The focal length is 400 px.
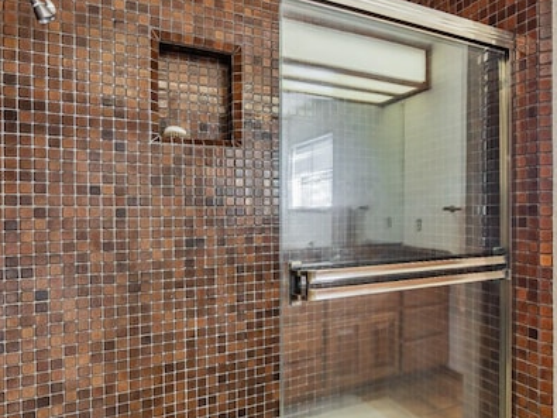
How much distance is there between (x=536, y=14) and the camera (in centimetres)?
119

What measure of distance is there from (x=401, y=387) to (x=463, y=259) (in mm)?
446

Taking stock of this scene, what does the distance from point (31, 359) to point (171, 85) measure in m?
1.08

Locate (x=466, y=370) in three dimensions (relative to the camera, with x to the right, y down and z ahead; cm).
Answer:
(63, 54, 125)

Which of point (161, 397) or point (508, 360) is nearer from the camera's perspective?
point (508, 360)

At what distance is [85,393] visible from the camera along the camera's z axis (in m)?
1.49

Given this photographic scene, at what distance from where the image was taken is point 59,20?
4.88ft

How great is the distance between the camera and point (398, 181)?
1.16m

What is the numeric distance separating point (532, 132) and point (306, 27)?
77 centimetres

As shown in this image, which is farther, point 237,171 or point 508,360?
point 237,171

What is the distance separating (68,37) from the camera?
1.50 meters

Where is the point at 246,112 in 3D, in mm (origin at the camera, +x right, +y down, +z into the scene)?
(-122, -397, 1709)

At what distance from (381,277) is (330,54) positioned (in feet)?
2.05

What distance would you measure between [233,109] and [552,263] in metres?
1.30

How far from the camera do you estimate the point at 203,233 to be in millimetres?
1645

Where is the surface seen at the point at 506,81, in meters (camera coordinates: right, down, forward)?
(0.76, -0.43, 1.26)

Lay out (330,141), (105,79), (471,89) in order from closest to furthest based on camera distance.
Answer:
(330,141) → (471,89) → (105,79)

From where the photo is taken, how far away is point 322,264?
1053 millimetres

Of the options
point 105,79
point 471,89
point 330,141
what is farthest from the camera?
point 105,79

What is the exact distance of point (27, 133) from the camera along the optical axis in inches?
57.2

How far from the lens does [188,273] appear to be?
5.31 feet

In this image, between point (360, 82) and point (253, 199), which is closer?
point (360, 82)

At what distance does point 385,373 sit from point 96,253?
1072 mm
